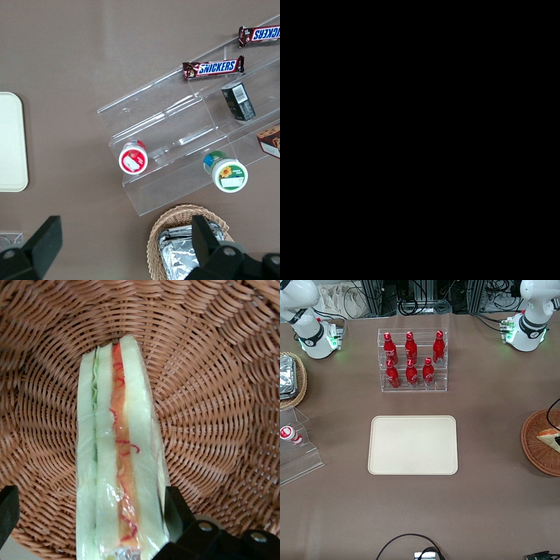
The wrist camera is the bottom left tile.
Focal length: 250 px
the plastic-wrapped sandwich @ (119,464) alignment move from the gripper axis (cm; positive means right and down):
[+1.6, -2.3]
